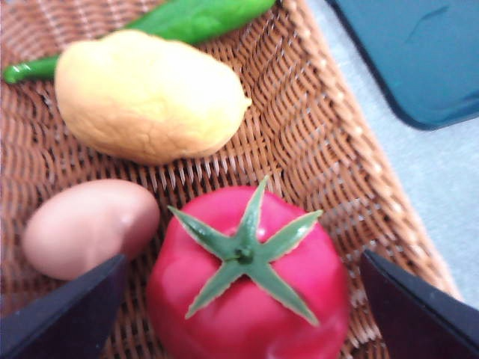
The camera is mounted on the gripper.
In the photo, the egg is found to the left of the gripper.
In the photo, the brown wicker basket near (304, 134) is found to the right of the gripper.
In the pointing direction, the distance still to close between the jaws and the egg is 1.2 in.
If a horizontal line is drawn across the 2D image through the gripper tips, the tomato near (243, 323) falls below it.
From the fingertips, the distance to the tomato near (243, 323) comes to 0.8 in.
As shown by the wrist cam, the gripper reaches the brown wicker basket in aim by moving up.
